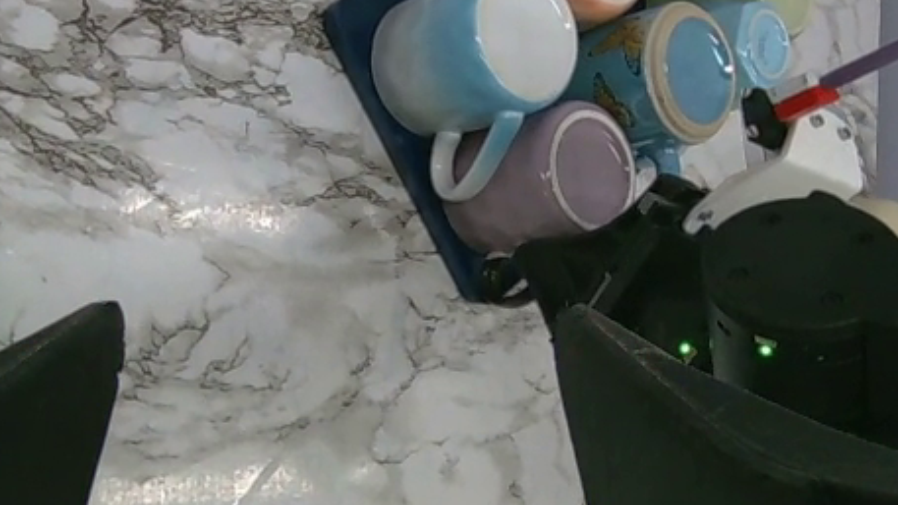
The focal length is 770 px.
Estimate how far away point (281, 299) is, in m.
0.429
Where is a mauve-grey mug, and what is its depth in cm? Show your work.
Location: (562, 183)
Opposite edges: (449, 214), (629, 147)
Apparent size = √((629 - 449)² + (214 - 147)²) = 192 px
Physical size ≈ 11.4 cm
Distance from the camera = focal length × physical size / apparent size = 770 × 11.4 / 192 = 45.7 cm
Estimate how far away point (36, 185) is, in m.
0.362
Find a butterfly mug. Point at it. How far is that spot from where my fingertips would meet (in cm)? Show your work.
Where the fingertips would meet: at (335, 320), depth ≈ 14.9 cm
Butterfly mug: at (659, 67), depth ≈ 43.1 cm
Forward = object depth - fingertip depth = 43.1 - 14.9 = 28.2 cm
Right of the fingertips ≈ 17.0 cm
Down from the fingertips ≈ -10.6 cm
Total distance = √(forward² + right² + down²) = √(28.2² + 17.0² + (-10.6)²) = 34.6 cm
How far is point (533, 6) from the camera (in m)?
0.410
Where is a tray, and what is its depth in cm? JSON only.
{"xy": [484, 278], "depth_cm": 49.4}
